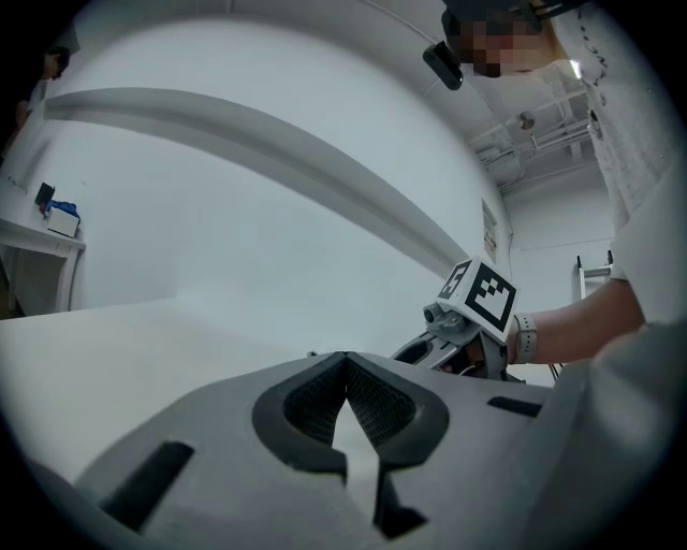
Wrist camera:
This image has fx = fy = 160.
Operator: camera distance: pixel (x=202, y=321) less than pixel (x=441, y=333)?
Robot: no
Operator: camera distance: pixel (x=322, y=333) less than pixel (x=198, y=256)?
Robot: no
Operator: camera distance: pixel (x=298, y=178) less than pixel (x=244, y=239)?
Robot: no
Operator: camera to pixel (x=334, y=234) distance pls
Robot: 677 millimetres
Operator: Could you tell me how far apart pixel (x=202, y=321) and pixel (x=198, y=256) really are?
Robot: 225 millimetres
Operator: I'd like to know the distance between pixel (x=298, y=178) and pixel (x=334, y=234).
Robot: 288 millimetres
